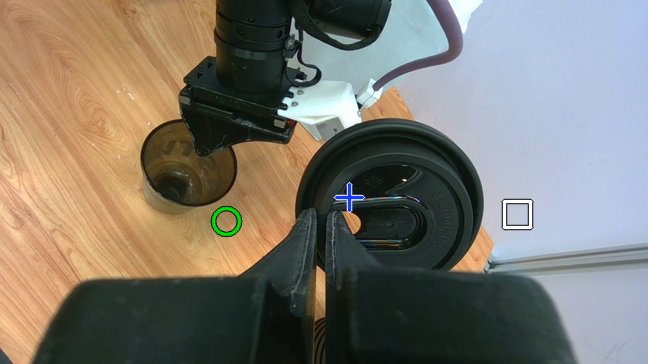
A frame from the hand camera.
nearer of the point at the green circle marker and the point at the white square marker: the point at the green circle marker
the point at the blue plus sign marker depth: 0.15 m
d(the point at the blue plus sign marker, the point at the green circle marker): 0.29 m
